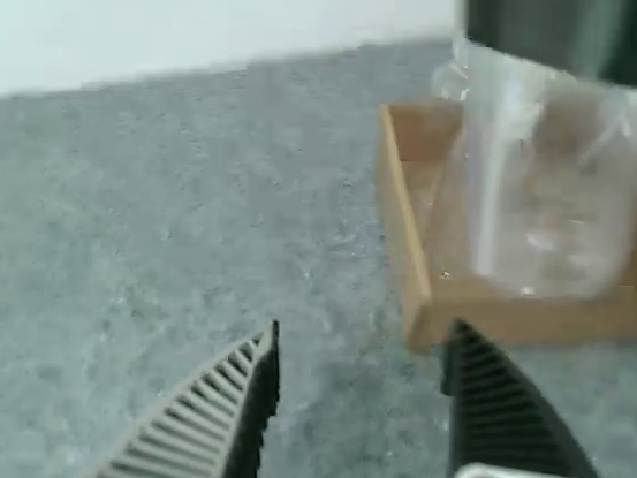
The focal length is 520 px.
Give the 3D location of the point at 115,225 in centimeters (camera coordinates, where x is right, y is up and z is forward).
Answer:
(-14.7, 1.0, 38.6)

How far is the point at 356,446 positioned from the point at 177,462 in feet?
0.555

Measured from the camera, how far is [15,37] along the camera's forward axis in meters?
0.495

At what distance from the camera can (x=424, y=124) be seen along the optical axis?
1.240 ft

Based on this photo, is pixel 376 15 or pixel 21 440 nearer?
pixel 21 440

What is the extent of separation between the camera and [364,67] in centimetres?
52.5

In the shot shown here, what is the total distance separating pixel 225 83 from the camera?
1.657 feet

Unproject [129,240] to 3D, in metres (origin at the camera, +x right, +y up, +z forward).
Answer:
(-0.134, -0.001, 0.376)

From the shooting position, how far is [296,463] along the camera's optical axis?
23.2 cm

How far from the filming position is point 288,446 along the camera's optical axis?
237 millimetres

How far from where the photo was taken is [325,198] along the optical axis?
15.67 inches

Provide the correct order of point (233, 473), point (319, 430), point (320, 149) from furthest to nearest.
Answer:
point (320, 149) > point (319, 430) > point (233, 473)

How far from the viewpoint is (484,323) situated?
0.890 ft

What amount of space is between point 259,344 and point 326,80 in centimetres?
43.5

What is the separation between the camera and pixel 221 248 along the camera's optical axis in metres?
0.366

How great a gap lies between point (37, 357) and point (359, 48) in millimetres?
414

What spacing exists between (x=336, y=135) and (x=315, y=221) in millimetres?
109

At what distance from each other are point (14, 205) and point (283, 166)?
8.13 inches

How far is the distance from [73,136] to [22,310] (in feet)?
0.614

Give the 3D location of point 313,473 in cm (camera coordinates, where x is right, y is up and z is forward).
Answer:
(-0.2, -10.4, 22.8)

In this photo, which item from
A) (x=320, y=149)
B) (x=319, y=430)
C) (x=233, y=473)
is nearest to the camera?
(x=233, y=473)

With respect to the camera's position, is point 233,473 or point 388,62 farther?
point 388,62

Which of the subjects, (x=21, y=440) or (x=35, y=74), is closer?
(x=21, y=440)
